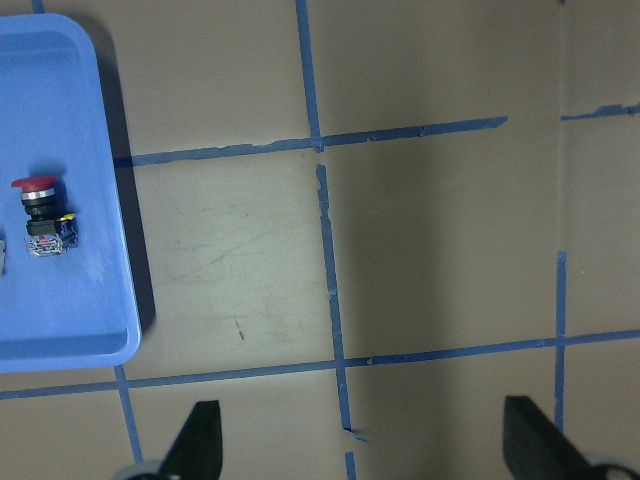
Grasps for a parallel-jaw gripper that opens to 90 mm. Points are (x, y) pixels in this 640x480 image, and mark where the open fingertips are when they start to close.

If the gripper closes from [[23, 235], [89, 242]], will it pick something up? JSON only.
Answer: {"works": true}

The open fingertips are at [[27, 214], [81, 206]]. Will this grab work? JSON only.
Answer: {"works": true}

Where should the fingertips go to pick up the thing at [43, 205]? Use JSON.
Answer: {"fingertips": [[10, 194], [94, 230]]}

